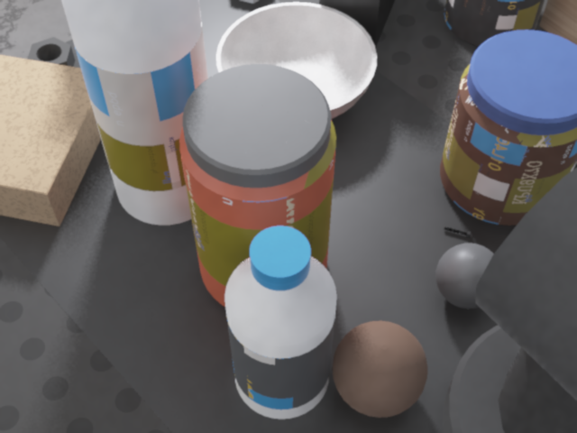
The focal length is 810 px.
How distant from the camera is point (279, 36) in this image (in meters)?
0.670

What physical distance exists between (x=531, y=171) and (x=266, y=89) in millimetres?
190

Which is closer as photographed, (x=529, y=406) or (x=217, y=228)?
(x=529, y=406)

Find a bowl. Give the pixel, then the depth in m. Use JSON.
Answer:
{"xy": [305, 48], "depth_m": 0.672}

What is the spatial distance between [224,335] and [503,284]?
22.7cm

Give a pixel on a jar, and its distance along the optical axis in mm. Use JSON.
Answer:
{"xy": [256, 164], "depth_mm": 416}

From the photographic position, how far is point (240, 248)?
467mm

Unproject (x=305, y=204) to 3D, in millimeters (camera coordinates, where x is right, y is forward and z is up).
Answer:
(9, 444, 7)

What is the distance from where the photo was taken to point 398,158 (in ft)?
2.025

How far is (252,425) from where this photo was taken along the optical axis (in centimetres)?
49.6

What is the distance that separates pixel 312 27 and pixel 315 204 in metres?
0.260

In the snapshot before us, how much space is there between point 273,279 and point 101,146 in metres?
0.282

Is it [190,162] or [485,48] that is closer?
[190,162]

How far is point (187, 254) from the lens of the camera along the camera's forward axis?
0.567 m

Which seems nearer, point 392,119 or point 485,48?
point 485,48

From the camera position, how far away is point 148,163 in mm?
525

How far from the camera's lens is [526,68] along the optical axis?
51.6 cm

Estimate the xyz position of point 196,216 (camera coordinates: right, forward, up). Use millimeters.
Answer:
(-54, 473, 0)

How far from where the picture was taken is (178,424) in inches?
19.53
